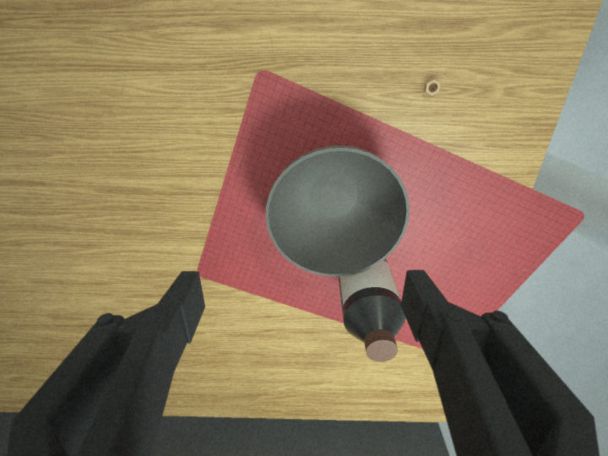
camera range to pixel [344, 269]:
35.1 centimetres
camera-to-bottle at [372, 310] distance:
31.5 centimetres
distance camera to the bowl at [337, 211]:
37.5 centimetres
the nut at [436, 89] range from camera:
31.0 centimetres
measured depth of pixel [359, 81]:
31.2 centimetres
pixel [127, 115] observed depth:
33.3 centimetres
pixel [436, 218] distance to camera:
38.1 centimetres
